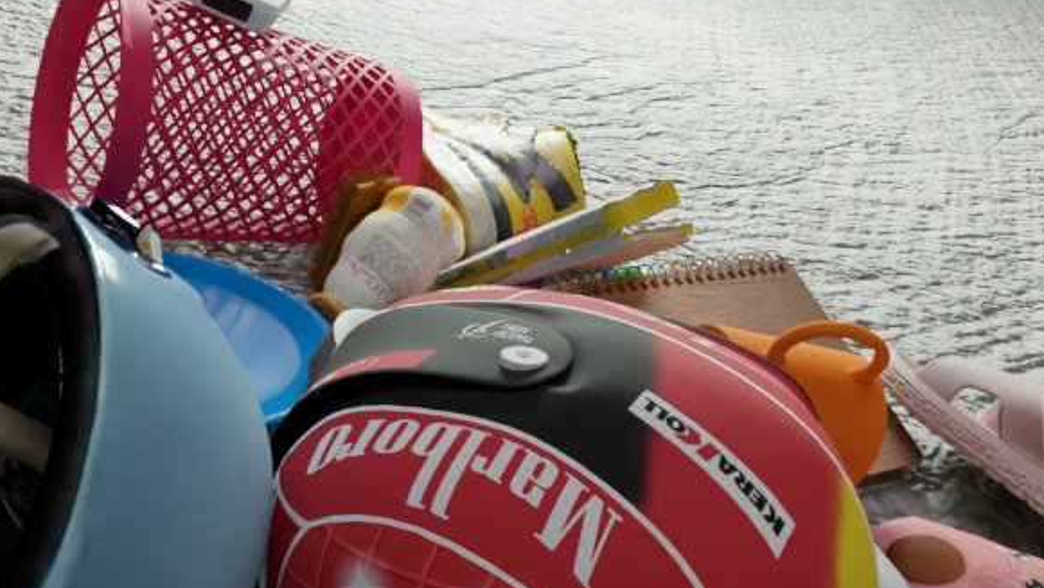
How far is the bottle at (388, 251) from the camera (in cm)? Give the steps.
Endpoints: (316, 255), (464, 254)
Physical size ≈ 9.3 cm
Size in pixels = √((464 − 316)² + (255 − 254)²) = 148 px
Focal length ≈ 1650 px
Depth = focal length × physical size / size in pixels = 1650 × 9.3 / 148 = 103.7 cm
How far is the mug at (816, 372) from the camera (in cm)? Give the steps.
Endpoints: (704, 323), (860, 482)
Physical size ≈ 11.8 cm
Size in pixels = √((860 − 704)² + (482 − 323)²) = 223 px
Depth = focal length × physical size / size in pixels = 1650 × 11.8 / 223 = 87.3 cm
